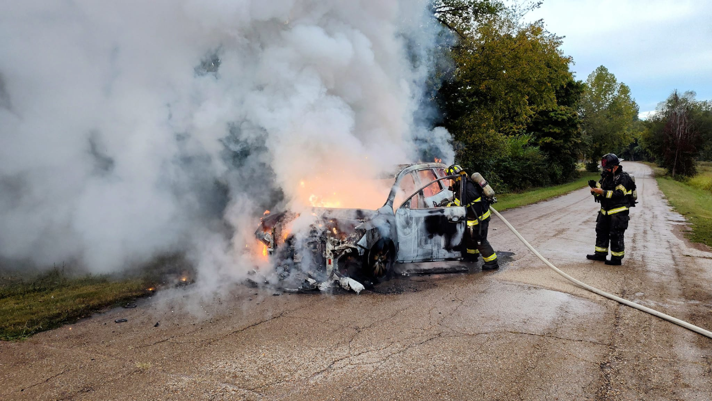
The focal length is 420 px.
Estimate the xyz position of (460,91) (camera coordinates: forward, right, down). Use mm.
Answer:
(15461, 3881, -4047)

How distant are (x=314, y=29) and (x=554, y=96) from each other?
13.8 metres

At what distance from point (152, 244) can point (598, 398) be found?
301 inches

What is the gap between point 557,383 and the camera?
10.9ft

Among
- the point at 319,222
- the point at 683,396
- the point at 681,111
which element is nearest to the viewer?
the point at 683,396

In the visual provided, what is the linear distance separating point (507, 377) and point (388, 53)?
7493 millimetres

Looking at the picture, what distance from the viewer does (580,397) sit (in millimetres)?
3107

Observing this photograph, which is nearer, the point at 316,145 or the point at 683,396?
the point at 683,396

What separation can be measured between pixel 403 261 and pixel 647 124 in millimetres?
60005

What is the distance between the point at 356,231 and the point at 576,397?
325 centimetres

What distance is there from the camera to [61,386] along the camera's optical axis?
3.31m

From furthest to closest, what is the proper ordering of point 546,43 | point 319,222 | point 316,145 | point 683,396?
point 546,43, point 316,145, point 319,222, point 683,396

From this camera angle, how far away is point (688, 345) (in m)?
4.02

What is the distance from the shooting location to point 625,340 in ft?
13.6

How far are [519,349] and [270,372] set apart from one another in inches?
90.0

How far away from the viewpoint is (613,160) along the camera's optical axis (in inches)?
281

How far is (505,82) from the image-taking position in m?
15.0

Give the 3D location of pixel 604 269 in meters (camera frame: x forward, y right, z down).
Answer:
(6.91, 4.13, 1.14)

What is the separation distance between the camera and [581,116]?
45844mm

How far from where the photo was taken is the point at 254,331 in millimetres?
4395

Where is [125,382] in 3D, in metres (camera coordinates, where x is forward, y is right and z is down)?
(3.36, -1.86, 1.47)

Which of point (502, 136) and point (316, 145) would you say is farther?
point (502, 136)
